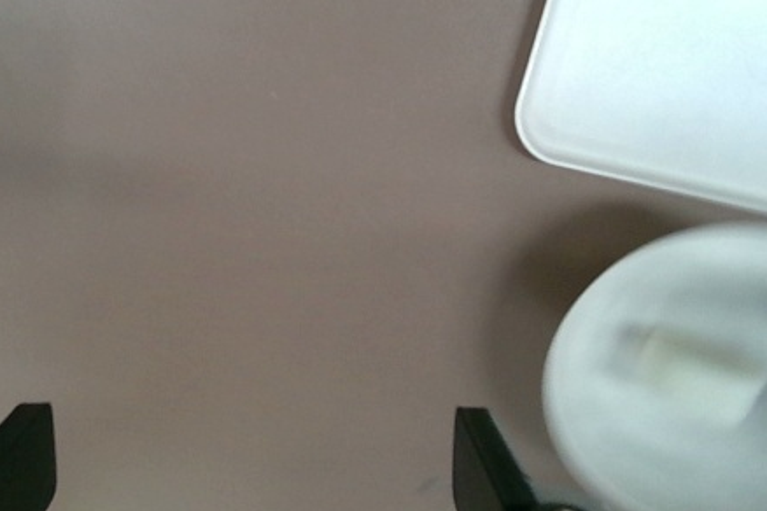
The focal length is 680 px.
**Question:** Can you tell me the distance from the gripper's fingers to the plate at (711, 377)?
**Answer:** 43.3 cm

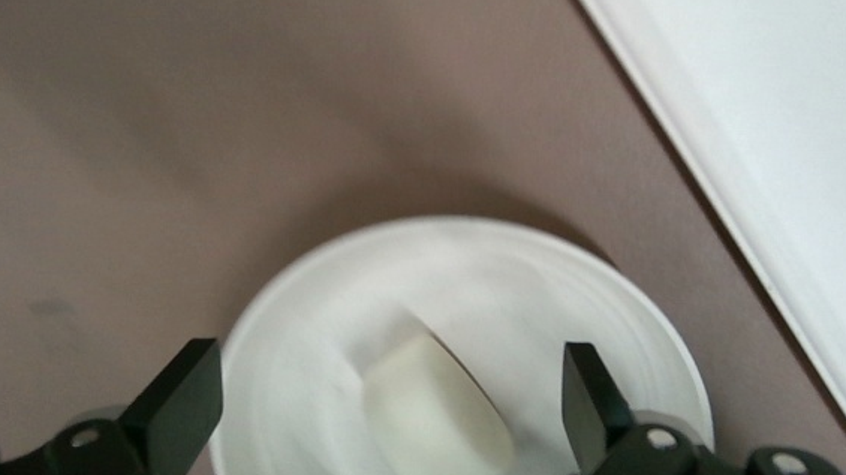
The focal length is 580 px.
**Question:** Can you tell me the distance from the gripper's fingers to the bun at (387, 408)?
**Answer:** 9.6 cm

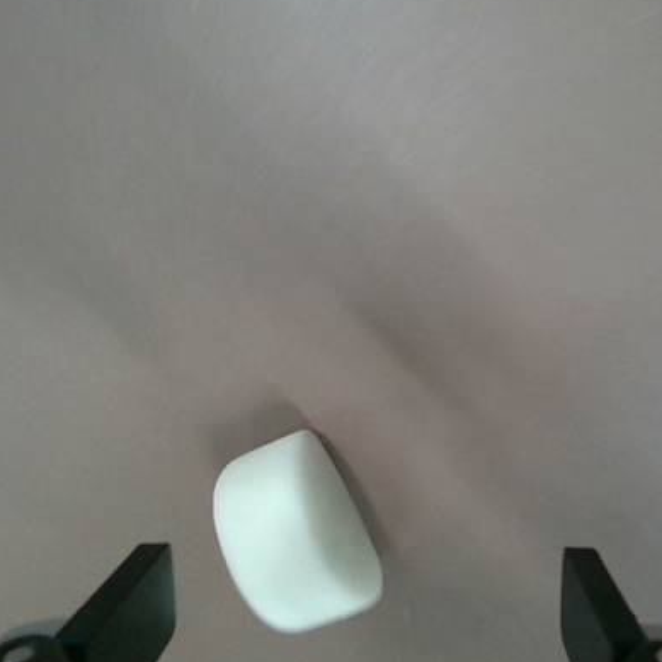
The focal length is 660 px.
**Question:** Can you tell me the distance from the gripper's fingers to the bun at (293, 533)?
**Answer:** 5.1 cm

